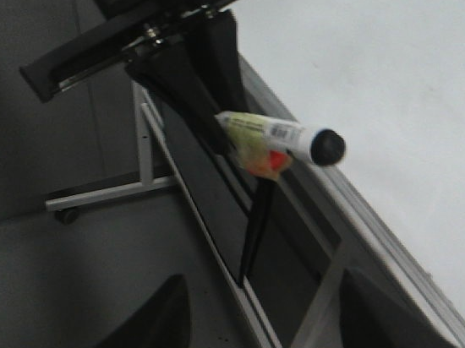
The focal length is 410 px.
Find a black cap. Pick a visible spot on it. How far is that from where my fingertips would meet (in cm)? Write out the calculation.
Where the fingertips would meet: pixel (269, 301), depth ≈ 11.7 cm
Black cap: pixel (328, 147), depth ≈ 18.3 cm
Ahead = object depth - fingertip depth = 18.3 - 11.7 = 6.6 cm
Right of the fingertips ≈ 2.6 cm
Down from the fingertips ≈ -5.1 cm
Straight-line distance = sqrt(ahead^2 + right^2 + down^2) = sqrt(6.6^2 + 2.6^2 + (-5.1)^2) = 8.7 cm
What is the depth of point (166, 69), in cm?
21.5
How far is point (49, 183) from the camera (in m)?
1.18
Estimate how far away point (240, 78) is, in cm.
24.3
